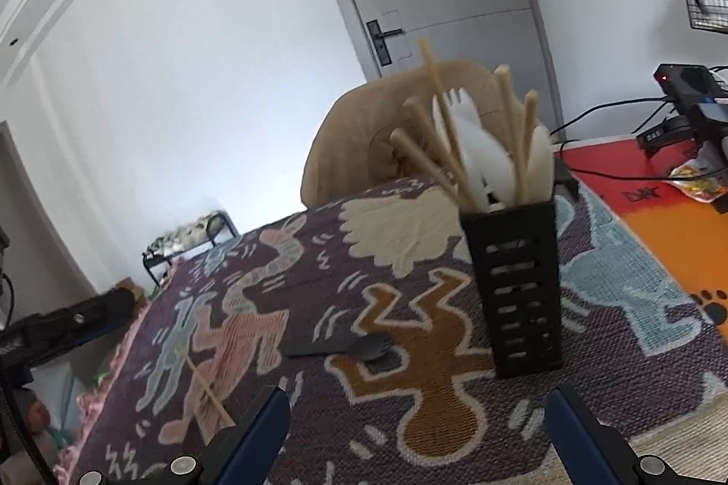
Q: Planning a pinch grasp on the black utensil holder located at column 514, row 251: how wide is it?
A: 1.6 inches.
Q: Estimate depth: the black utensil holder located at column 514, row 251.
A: 6.5 inches.
